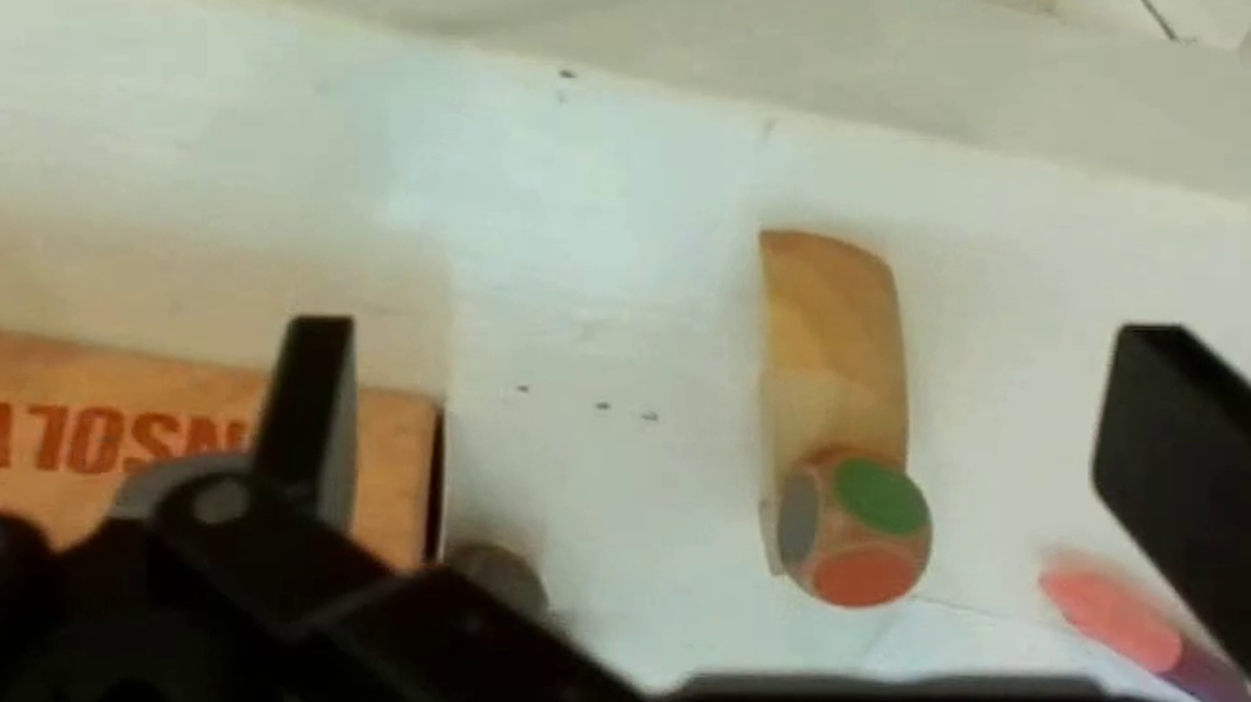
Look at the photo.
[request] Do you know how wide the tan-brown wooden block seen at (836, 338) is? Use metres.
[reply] roughly 0.024 metres
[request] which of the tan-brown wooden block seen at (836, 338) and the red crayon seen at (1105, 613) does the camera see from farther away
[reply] the red crayon
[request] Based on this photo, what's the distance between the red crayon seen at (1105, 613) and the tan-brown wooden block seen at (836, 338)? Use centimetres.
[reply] roughly 11.1 centimetres
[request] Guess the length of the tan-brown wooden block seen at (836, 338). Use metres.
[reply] roughly 0.062 metres
